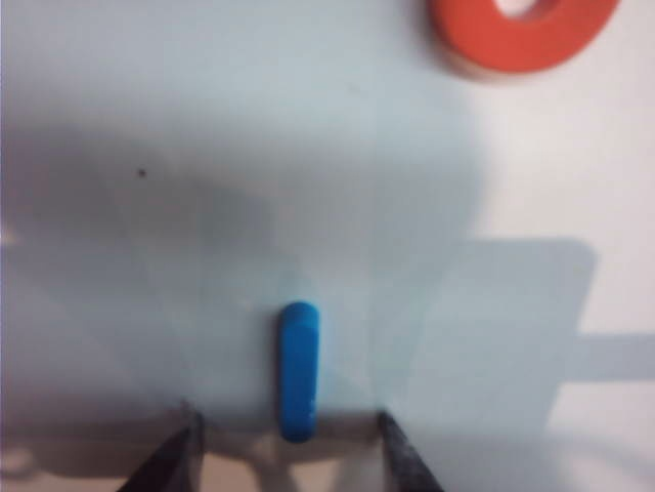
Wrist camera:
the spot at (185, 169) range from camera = 6.8 centimeters
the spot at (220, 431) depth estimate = 9.5 centimeters
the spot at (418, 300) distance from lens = 8.1 centimeters
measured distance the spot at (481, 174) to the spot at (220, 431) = 7.1 centimeters
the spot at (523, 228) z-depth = 7.5 centimeters
